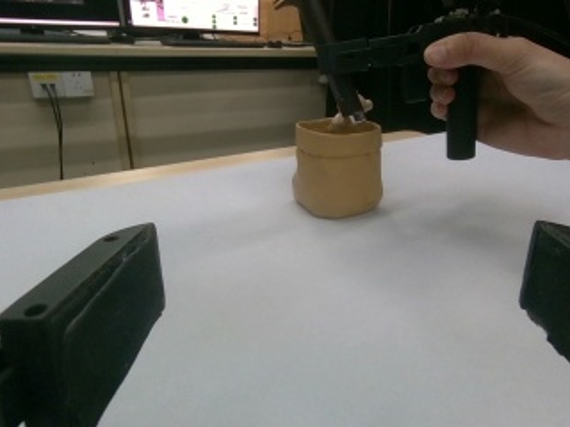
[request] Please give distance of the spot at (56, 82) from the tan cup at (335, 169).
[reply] Straight line: 1244 millimeters.
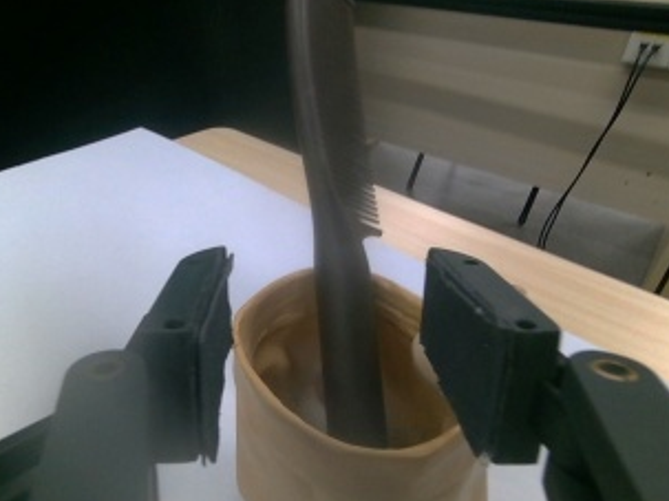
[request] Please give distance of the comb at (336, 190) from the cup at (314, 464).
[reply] Straight line: 77 millimeters.
